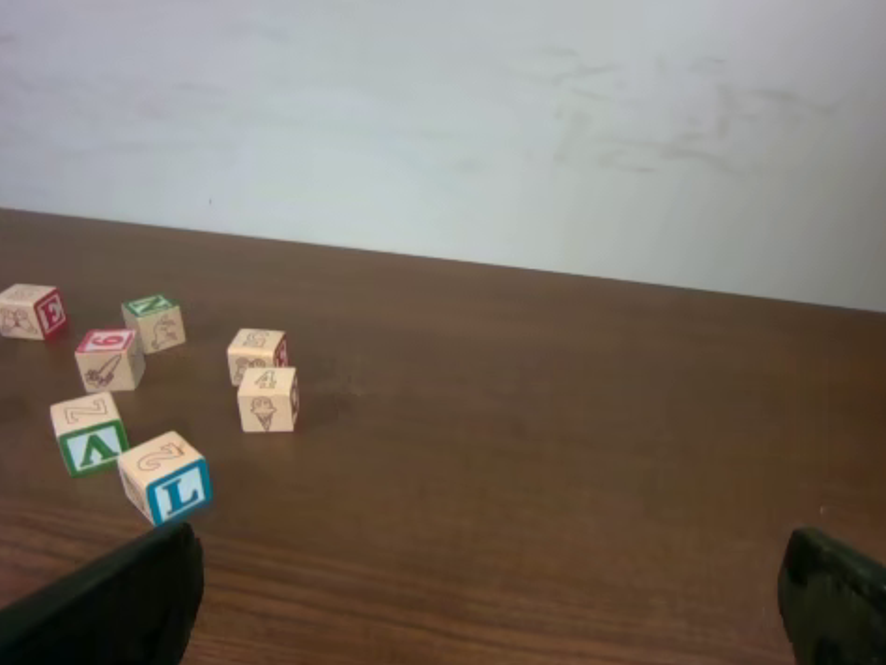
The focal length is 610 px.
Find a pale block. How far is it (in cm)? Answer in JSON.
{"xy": [163, 466], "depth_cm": 30.0}
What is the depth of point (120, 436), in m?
0.333
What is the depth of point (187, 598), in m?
0.091
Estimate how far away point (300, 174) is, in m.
0.607
